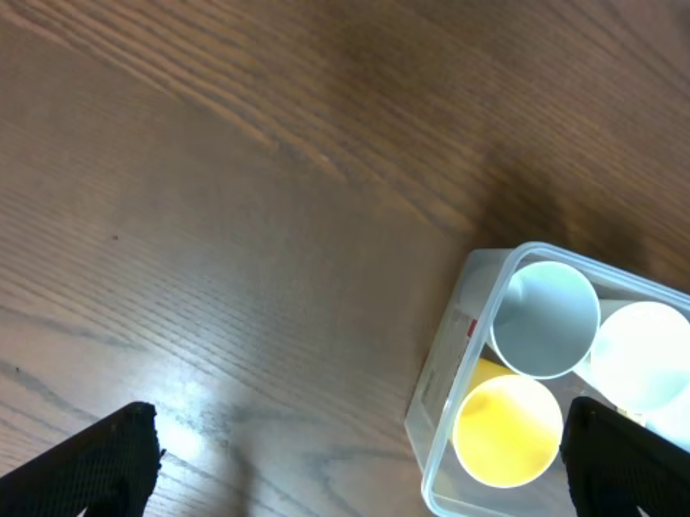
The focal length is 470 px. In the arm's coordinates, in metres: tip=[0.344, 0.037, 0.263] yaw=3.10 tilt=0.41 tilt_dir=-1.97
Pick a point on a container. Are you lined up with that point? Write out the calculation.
Container: pixel (457, 496)
Going straight down, the gripper lands at: (296, 276)
Gap right in the image ≈ 0.106 m
Gap up in the image ≈ -0.142 m
Image right, in the arm's axes = (cos(yaw), sin(yaw)) = (cos(3.10), sin(3.10)) = (-0.999, 0.042)
Image up, in the arm's axes = (-sin(yaw), cos(yaw)) = (-0.042, -0.999)
Move = gap right * image right + gap up * image up = 0.106 * (-0.999, 0.042) + (-0.142) * (-0.042, -0.999) = (-0.100, 0.146) m
Target = tip + move = (0.344, 0.037) + (-0.100, 0.146) = (0.244, 0.183) m
Length of the move = sqrt((-0.100)^2 + 0.146^2) = 0.177 m
Lined up (within 0.02 m)? 0.177 >= 0.02, so no
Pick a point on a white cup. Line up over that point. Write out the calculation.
White cup: pixel (640, 364)
Going straight down, the gripper lands at: (296, 276)
Gap right in the image ≈ 0.231 m
Gap up in the image ≈ -0.051 m
Image right, in the arm's axes = (cos(yaw), sin(yaw)) = (cos(3.10), sin(3.10)) = (-0.999, 0.042)
Image up, in the arm's axes = (-sin(yaw), cos(yaw)) = (-0.042, -0.999)
Move = gap right * image right + gap up * image up = 0.231 * (-0.999, 0.042) + (-0.051) * (-0.042, -0.999) = (-0.229, 0.061) m
Target = tip + move = (0.344, 0.037) + (-0.229, 0.061) = (0.115, 0.098) m
Length of the move = sqrt((-0.229)^2 + 0.061^2) = 0.237 m
Already lined up (within 0.02 m)? 0.237 >= 0.02, so no
